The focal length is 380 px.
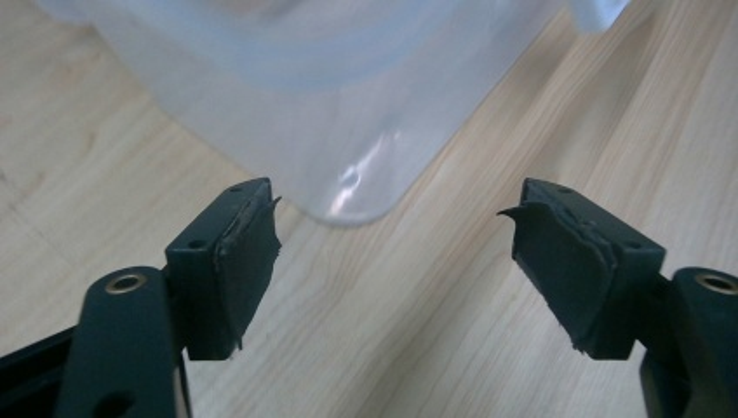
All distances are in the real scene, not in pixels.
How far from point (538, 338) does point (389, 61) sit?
17.3cm

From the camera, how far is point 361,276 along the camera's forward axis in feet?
0.541

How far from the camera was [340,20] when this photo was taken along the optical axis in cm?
25.4

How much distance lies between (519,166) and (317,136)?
106mm

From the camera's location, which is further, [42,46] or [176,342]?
[42,46]

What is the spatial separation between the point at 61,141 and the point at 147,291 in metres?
0.211

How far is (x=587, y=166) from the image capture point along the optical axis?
18.6 cm

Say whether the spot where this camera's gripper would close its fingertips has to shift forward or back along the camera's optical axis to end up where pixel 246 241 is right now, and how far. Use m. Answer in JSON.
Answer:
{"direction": "back", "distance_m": 0.027}

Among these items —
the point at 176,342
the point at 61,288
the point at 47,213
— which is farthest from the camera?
the point at 47,213

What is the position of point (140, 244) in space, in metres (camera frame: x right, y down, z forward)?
(-0.109, 0.017, 0.179)

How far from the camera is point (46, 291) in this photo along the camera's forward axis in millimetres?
171

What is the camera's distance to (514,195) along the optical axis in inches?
7.10

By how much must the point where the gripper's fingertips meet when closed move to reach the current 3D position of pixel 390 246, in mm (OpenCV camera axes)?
(0, 15, 59)

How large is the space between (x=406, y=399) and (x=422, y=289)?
1.68 inches

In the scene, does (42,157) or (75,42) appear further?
(75,42)

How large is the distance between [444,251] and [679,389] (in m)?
0.109

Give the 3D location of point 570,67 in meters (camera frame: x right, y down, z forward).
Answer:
(0.118, -0.084, 0.221)

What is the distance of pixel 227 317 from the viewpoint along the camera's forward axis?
0.075 meters

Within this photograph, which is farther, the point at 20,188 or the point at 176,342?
the point at 20,188

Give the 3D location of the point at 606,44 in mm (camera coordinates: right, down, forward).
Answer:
(145, -101, 228)

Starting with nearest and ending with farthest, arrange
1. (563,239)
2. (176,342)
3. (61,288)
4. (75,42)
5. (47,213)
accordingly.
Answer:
(176,342) < (563,239) < (61,288) < (47,213) < (75,42)

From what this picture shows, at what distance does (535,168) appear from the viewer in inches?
7.36

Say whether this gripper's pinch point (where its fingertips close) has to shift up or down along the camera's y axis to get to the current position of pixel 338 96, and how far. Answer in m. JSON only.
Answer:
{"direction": "up", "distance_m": 0.067}

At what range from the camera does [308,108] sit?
216mm

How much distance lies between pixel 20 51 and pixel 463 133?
30.8 cm

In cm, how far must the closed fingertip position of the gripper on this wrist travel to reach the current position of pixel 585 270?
5.0

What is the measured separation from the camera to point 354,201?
18.3 centimetres
